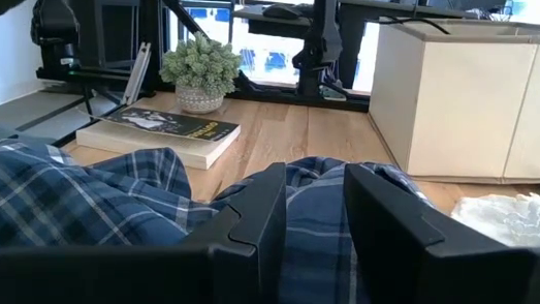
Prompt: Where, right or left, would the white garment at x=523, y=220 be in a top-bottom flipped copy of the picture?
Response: right

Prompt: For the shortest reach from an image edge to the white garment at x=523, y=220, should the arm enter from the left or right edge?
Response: right

